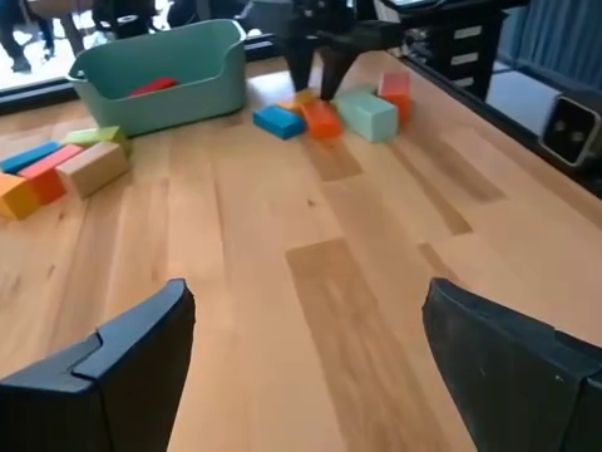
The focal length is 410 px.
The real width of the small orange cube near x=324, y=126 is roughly 3.4 cm.
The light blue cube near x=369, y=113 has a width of 3.9 cm.
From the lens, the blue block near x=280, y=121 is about 43.8 cm away.
